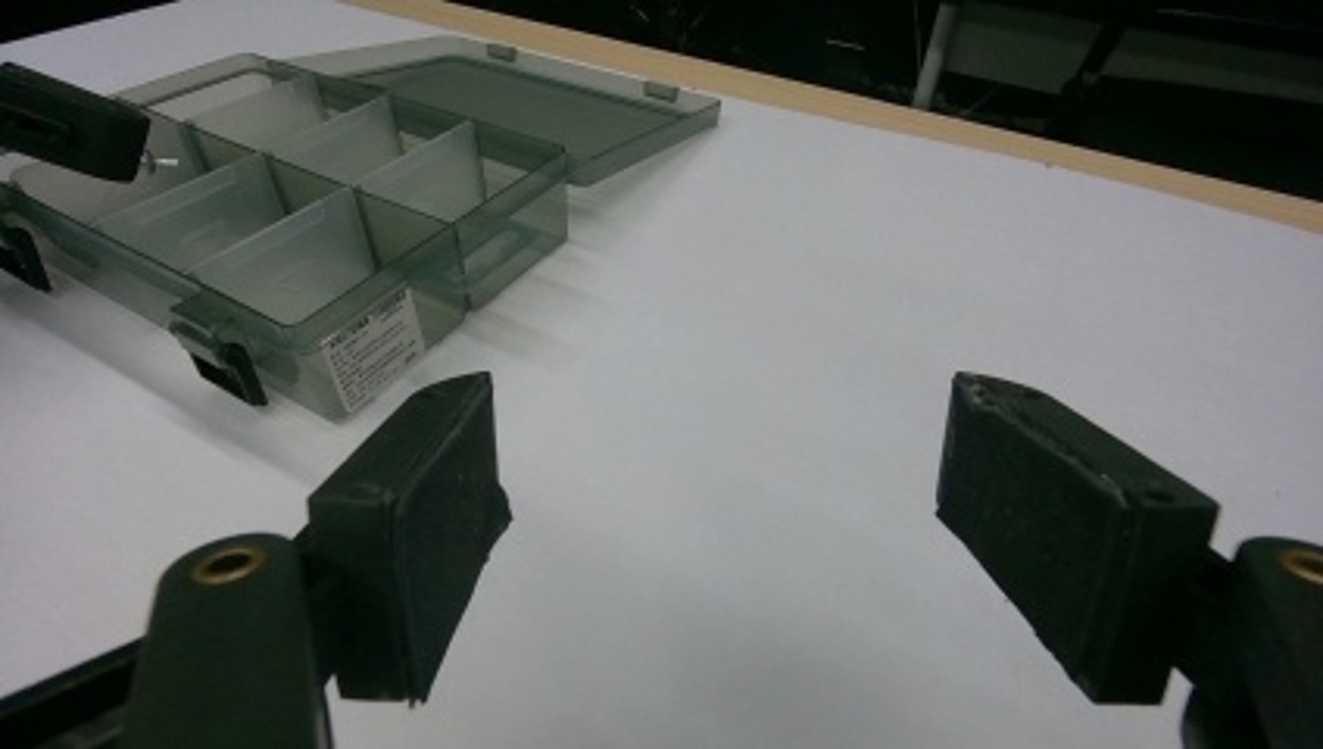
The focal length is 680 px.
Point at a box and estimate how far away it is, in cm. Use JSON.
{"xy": [351, 207], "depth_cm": 24.1}
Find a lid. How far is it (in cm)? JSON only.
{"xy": [613, 117], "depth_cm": 37.2}
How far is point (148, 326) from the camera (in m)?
0.246
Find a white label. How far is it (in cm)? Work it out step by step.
Location: (369, 351)
Opposite edges: (333, 379), (415, 323)
Size in the image = √((415 − 333)² + (379 − 323)²) = 99 px
True size ≈ 3.2 cm
Distance = focal length × true size / size in the image = 680 × 3.2 / 99 = 22.0 cm
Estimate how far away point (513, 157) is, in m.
0.278
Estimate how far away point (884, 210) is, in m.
0.312
